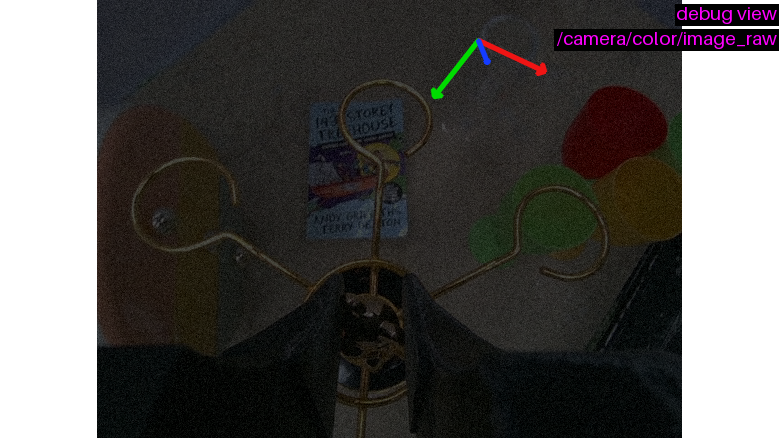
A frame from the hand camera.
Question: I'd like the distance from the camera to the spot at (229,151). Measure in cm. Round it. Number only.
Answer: 49

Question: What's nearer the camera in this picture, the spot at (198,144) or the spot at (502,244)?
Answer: spot at (198,144)

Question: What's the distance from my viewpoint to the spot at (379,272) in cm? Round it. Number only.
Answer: 17

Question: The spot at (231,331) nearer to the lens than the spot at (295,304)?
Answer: Yes

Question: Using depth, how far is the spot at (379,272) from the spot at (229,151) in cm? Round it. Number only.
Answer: 41

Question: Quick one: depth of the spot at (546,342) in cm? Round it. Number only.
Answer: 46

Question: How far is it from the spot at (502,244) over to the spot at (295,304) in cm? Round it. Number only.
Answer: 28

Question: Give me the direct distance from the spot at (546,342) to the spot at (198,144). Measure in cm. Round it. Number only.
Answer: 47

